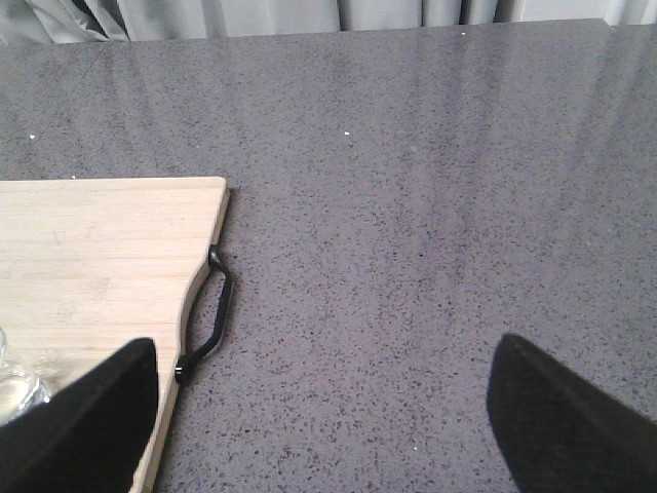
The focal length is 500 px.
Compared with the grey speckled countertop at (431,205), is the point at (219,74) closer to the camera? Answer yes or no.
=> no
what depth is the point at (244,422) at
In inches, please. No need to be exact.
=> Its depth is about 12 inches.
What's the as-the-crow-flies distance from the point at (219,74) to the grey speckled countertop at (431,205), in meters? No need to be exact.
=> It comes to 0.34 meters.
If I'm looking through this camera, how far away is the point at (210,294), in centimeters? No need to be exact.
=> Depth: 38 centimeters.
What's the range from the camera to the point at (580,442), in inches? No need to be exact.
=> The depth is 3 inches.
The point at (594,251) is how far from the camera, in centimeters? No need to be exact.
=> About 39 centimeters.
